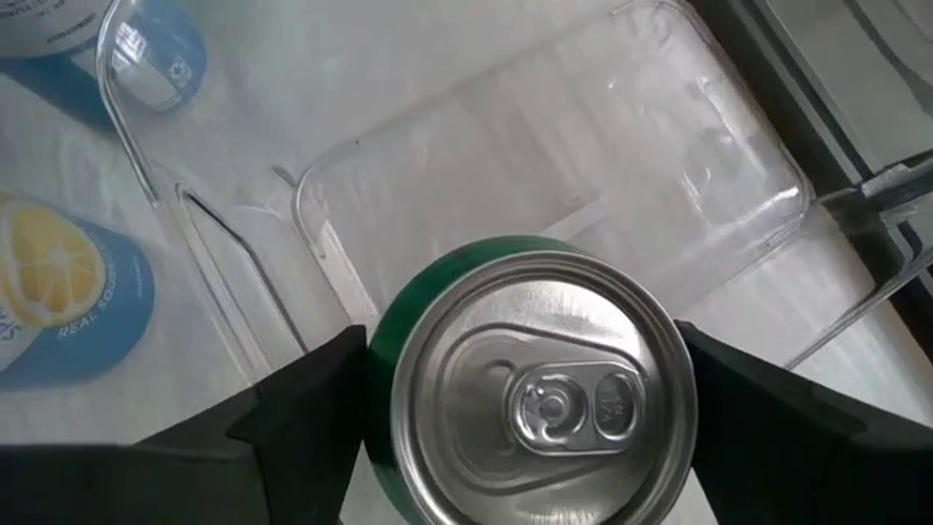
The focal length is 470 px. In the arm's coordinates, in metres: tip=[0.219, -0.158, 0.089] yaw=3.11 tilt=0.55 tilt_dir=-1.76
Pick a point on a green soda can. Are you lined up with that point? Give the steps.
Green soda can: pixel (532, 393)
Where the gripper would land: (519, 342)
Gap right in the picture ≈ -0.004 m
Gap up in the picture ≈ -0.009 m
Picture right, in the arm's axes = (cos(yaw), sin(yaw)) = (cos(3.11), sin(3.11)) = (-1.000, 0.032)
Picture up, in the arm's axes = (-sin(yaw), cos(yaw)) = (-0.032, -1.000)
Move = gap right × picture right + gap up × picture up = -0.004 × (-1.000, 0.032) + (-0.009) × (-0.032, -1.000) = (0.004, 0.009) m
Goal = tip + move = (0.219, -0.158) + (0.004, 0.009) = (0.223, -0.149) m
Length of the move = √(0.004² + 0.009²) = 0.010 m
Lined up (within 0.02 m)? 0.010 < 0.02, so yes
